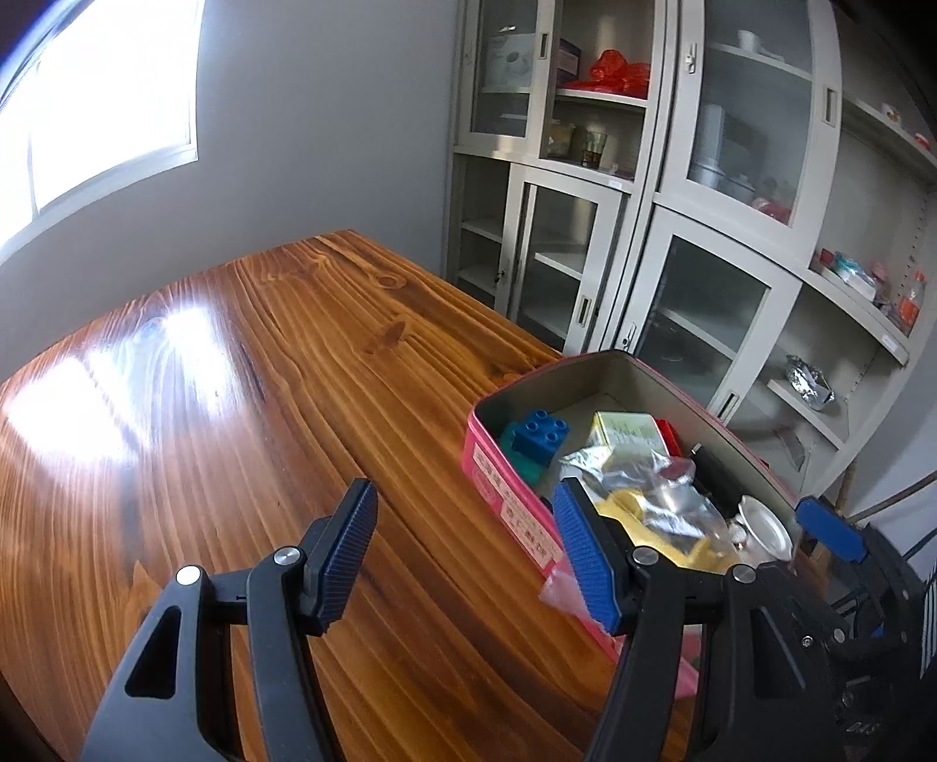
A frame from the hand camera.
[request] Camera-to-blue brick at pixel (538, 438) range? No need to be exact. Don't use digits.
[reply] twenty-five centimetres
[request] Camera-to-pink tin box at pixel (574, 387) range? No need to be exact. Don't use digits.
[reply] thirty-two centimetres
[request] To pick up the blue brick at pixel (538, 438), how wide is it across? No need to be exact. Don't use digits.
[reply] three centimetres
